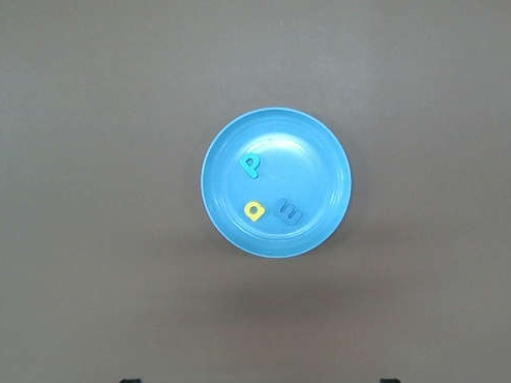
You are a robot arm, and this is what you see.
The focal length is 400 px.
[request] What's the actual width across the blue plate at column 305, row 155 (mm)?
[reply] ~197 mm
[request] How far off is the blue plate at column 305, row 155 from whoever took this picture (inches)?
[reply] ~21.1 in
